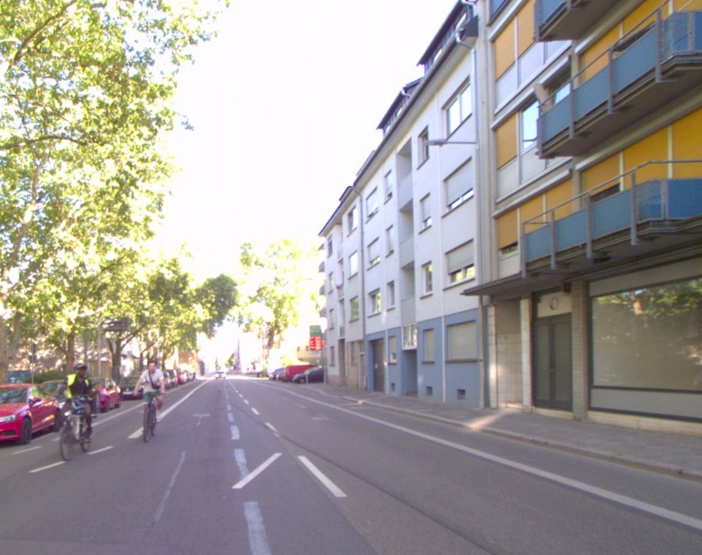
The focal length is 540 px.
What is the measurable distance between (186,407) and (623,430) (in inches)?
618

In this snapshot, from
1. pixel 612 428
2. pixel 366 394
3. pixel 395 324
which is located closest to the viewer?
pixel 612 428

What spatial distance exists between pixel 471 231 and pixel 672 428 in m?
9.91

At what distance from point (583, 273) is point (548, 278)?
0.76m

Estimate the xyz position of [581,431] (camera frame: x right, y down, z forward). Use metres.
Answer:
(4.98, 3.59, 13.50)

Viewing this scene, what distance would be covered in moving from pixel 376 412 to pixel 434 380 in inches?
144

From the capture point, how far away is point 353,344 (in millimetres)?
37251

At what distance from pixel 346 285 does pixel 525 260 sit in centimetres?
2481

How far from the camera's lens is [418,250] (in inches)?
1004

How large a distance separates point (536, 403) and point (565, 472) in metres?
7.29

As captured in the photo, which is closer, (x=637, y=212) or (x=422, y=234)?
(x=637, y=212)

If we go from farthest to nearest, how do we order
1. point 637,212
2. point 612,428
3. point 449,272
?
point 449,272, point 612,428, point 637,212

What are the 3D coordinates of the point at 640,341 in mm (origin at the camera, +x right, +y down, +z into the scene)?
(6510, 1681, 14869)

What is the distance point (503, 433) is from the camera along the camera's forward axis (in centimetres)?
1364

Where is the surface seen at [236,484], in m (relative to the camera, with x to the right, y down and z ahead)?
(-1.64, 2.98, 7.36)

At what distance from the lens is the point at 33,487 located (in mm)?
6877

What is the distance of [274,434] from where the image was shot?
13.1 meters

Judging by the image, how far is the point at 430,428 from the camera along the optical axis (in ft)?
50.8

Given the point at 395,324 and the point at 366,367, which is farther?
the point at 366,367

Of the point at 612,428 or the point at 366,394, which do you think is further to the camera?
the point at 366,394

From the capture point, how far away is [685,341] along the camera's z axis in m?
15.1

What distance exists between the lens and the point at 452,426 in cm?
1570

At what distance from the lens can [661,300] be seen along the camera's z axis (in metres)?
14.9
